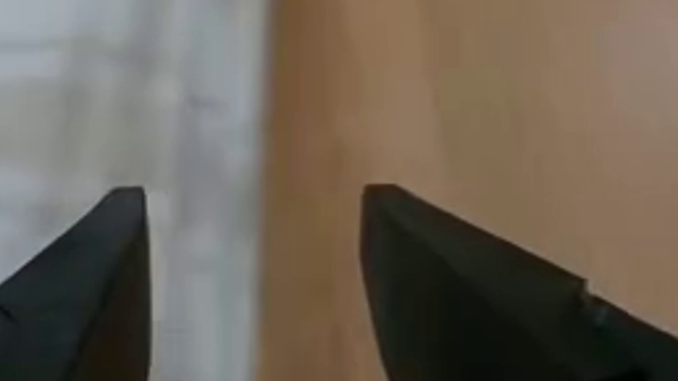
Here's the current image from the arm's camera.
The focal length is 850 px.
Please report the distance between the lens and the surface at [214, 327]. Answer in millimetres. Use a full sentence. The range from the camera to the surface at [214, 327] is 180 millimeters.
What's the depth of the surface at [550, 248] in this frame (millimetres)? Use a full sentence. The surface at [550, 248] has a depth from the camera of 218 millimeters.
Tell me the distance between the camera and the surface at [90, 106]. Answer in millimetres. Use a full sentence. The camera sees the surface at [90, 106] at a depth of 186 millimeters.
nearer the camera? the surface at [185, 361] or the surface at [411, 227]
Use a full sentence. The surface at [185, 361] and the surface at [411, 227] differ in depth, and the closer of them is the surface at [411, 227].
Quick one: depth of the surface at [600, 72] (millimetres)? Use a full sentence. The camera sees the surface at [600, 72] at a depth of 244 millimeters.
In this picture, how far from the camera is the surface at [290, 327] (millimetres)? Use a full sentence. Along the camera's viewing axis, the surface at [290, 327] is 187 millimeters out.
